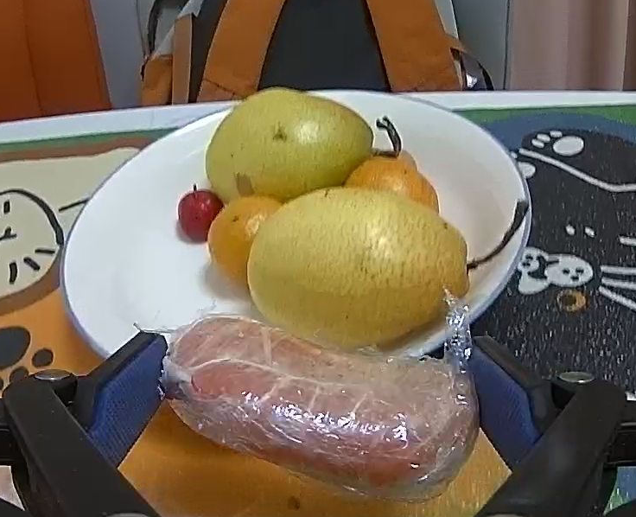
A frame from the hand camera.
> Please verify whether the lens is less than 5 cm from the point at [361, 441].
nope
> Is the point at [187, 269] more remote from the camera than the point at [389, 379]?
yep
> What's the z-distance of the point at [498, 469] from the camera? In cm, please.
about 19 cm
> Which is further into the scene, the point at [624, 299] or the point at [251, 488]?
the point at [624, 299]
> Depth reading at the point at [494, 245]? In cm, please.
about 25 cm
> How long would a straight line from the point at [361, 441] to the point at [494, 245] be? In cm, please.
about 15 cm
